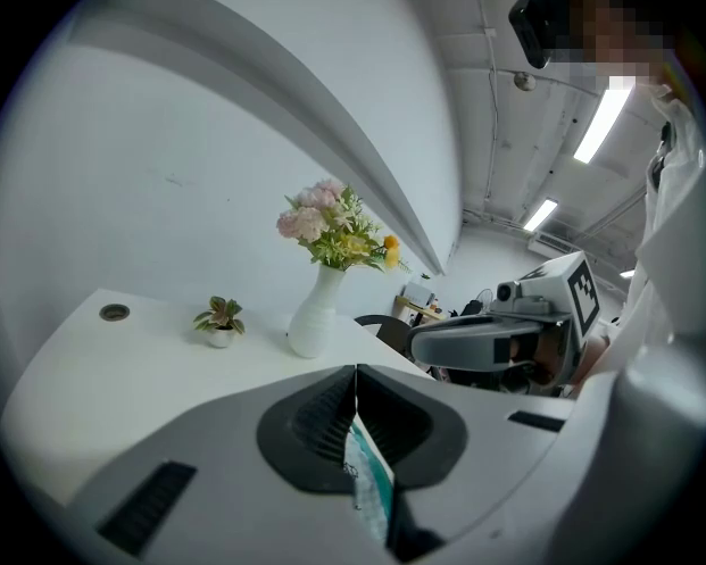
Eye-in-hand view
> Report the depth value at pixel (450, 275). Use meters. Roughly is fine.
Roughly 4.37 m
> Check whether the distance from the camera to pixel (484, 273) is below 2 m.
Nope
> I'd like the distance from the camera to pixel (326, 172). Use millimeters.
Roughly 652 mm
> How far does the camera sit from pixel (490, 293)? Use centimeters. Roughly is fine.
Roughly 347 cm
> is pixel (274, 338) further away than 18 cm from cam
Yep
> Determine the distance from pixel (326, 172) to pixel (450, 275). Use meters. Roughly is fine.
Roughly 4.67 m
